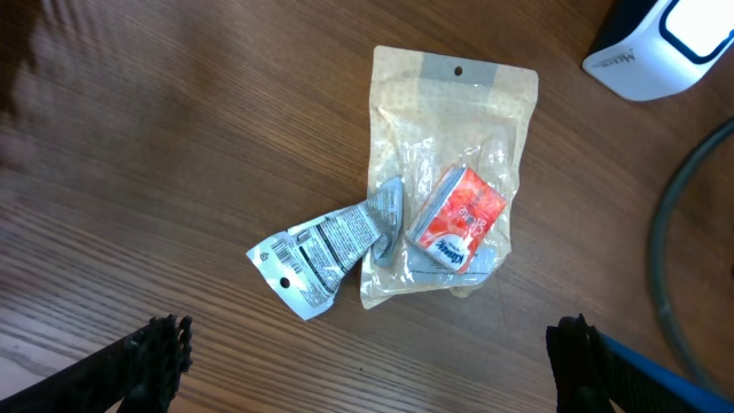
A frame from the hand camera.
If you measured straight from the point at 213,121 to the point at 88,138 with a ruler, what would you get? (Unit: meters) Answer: It comes to 0.089m.
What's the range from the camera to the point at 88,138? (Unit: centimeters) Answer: Around 27.1cm.
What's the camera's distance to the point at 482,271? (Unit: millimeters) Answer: 326mm from the camera.
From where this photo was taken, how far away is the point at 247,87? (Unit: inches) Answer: 11.5in from the camera.
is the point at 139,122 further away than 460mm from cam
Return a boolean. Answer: false
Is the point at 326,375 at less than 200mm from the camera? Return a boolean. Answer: false
